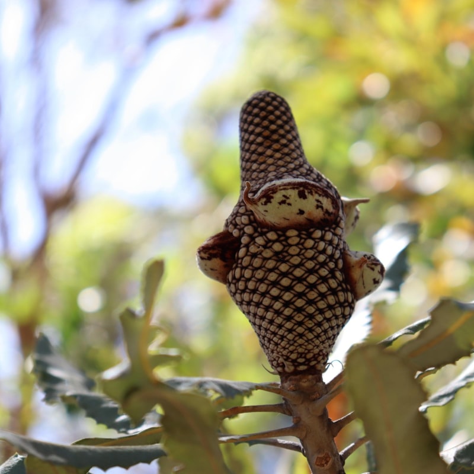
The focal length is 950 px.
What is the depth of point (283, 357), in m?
0.38
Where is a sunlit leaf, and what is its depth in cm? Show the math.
Position in the image: (138, 350)
Endpoints: (128, 414), (157, 260)
Apparent span = √((157 − 128)² + (414 − 260)²) = 157 px
Real span ≈ 5.2 cm
Distance from the camera = focal length × real span / apparent span = 950 × 5.2 / 157 = 31.5 cm
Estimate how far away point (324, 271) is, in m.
0.37
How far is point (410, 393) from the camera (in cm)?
31.8
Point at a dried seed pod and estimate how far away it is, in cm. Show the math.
Position in the image: (288, 244)
Endpoints: (262, 93), (311, 372)
Apparent span = √((311 − 262)² + (372 − 93)²) = 283 px
Real span ≈ 11.2 cm
Distance from the camera = focal length × real span / apparent span = 950 × 11.2 / 283 = 37.6 cm
